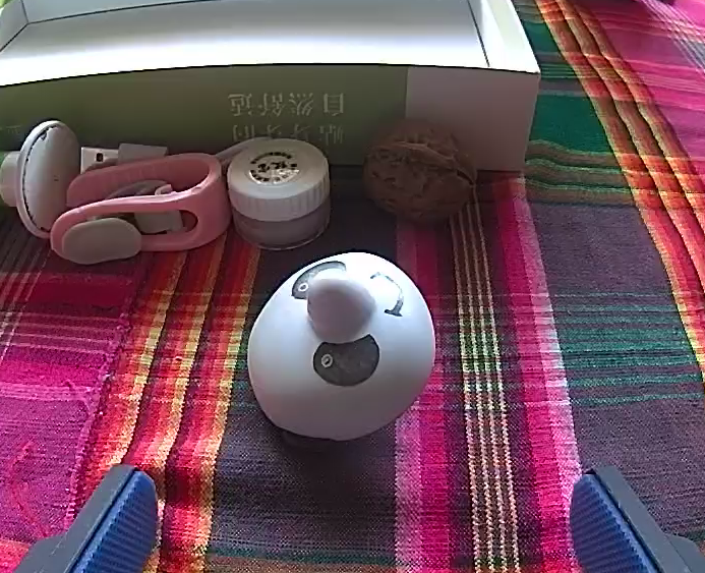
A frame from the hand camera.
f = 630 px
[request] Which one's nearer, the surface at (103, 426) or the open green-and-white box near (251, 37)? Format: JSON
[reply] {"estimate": "surface at (103, 426)"}
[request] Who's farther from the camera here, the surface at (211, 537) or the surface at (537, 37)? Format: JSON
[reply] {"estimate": "surface at (537, 37)"}
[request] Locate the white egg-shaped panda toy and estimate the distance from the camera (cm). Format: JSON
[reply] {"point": [340, 347], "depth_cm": 12.0}
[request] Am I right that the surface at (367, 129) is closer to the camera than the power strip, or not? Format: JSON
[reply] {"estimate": null}
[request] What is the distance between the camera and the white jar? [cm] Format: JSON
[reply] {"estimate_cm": 15.5}
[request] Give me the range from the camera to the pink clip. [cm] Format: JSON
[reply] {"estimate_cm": 15.9}
